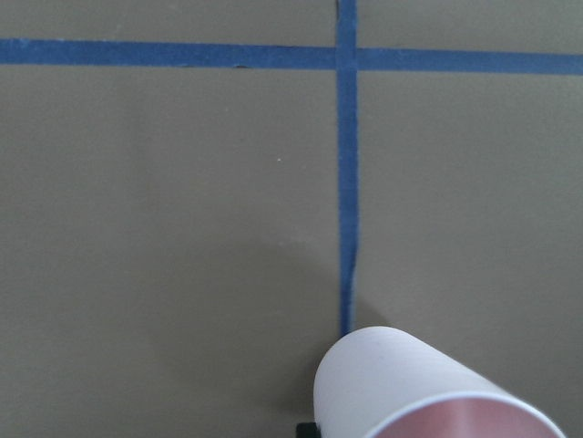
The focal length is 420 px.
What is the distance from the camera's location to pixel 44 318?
18.1 cm

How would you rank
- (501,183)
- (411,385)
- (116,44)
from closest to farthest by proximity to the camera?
(411,385) < (116,44) < (501,183)

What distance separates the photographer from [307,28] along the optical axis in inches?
7.56

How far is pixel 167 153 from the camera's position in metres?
0.185

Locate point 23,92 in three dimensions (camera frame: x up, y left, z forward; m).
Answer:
(0.053, 0.110, 0.173)

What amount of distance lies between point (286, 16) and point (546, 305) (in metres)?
0.198

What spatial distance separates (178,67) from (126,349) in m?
0.126

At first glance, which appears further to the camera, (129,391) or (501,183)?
(501,183)

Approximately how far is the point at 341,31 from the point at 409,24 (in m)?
0.034

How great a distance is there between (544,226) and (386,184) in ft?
0.299

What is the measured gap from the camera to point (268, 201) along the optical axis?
0.195 metres

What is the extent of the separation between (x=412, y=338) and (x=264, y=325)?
72 mm

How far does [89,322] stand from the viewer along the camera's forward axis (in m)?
0.184

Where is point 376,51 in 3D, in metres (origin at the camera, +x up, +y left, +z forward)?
(0.080, -0.040, 0.199)

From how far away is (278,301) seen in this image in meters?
0.199

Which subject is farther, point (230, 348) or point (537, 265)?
point (537, 265)

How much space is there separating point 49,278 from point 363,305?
141mm

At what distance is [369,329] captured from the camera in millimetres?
206

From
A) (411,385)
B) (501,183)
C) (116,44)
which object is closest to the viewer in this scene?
(411,385)

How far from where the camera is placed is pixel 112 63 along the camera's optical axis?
0.178 m

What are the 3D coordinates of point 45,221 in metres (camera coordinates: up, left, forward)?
(0.000, 0.104, 0.178)

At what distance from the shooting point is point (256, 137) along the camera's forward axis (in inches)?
7.55

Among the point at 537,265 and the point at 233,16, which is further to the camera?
the point at 537,265
